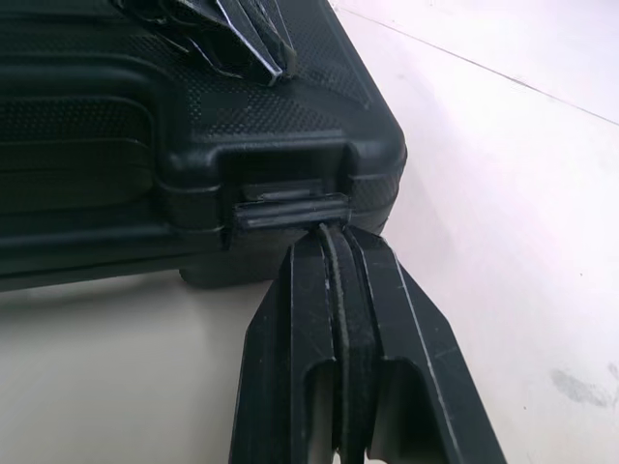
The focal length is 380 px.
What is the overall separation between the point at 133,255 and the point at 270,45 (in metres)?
0.060

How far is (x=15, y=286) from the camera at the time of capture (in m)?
0.090

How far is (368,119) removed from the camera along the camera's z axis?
3.82 inches

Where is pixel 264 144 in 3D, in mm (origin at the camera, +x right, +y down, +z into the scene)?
(-10, -19, 80)

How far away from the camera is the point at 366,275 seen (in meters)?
0.069

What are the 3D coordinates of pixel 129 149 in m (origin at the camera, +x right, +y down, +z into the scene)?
(-0.045, -0.021, 0.094)

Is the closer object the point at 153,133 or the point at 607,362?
the point at 153,133

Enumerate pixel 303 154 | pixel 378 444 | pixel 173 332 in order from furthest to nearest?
1. pixel 173 332
2. pixel 303 154
3. pixel 378 444

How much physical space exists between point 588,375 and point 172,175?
0.146 metres

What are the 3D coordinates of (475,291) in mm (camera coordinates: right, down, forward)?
(64, 22, 143)

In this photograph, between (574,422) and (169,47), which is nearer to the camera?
(169,47)

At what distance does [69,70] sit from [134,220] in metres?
0.037

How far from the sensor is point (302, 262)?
0.240ft

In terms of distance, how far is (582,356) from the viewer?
0.431 feet

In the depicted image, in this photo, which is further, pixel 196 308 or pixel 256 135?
pixel 196 308

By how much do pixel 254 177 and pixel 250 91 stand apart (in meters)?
0.021

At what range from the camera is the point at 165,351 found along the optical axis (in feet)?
0.366

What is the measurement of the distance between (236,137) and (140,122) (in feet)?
0.091

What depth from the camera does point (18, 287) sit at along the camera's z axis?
9.1 centimetres

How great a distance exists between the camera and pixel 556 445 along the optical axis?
0.110 m

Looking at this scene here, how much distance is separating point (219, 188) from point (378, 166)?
0.129ft

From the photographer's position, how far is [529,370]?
0.125 metres

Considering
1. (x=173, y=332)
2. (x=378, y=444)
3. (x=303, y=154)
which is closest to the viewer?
(x=378, y=444)
